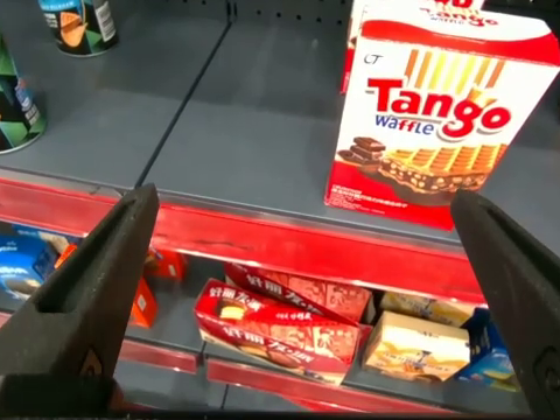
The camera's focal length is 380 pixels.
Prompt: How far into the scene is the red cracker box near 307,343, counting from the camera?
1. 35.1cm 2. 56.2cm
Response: 2.

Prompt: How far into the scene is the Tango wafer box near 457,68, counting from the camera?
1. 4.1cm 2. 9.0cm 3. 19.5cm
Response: 3.

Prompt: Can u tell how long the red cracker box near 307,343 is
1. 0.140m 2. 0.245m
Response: 2.

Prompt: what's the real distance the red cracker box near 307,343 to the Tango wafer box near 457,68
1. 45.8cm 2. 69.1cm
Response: 1.

